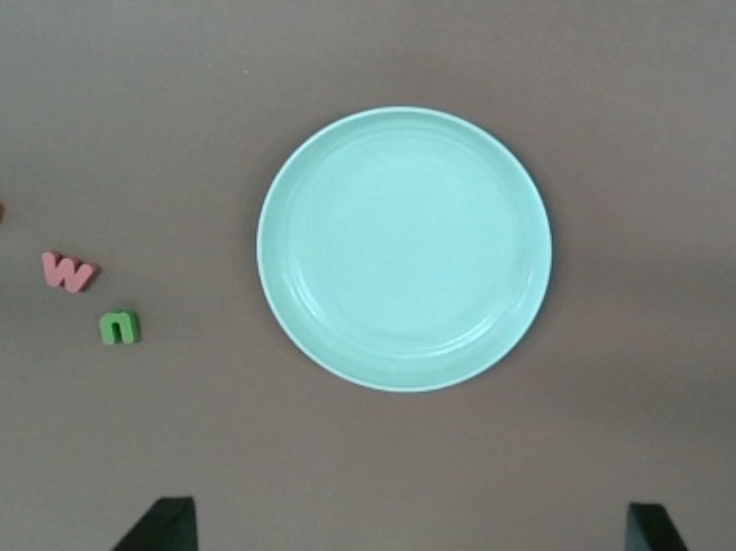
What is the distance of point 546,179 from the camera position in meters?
0.498

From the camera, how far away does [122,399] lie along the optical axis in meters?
0.585

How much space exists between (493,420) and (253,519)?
20.5cm

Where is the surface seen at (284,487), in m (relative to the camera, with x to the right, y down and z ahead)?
(-0.063, 0.164, 0.587)

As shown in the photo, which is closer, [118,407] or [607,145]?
[607,145]

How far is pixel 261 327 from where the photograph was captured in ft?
1.822

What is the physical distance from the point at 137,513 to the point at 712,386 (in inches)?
17.88

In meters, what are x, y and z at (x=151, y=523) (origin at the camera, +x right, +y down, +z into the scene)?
(-0.040, 0.046, 0.144)

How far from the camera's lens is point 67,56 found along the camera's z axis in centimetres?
52.2

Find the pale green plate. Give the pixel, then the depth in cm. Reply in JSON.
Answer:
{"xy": [406, 249], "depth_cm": 52.1}

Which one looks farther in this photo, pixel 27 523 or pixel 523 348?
pixel 27 523

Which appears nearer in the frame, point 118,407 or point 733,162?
point 733,162

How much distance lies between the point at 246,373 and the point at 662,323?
309 millimetres

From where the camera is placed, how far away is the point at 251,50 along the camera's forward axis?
1.652 ft

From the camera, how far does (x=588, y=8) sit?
466 millimetres

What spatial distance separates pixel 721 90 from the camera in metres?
0.466

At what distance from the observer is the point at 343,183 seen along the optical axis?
1.682 feet

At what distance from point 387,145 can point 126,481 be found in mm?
334
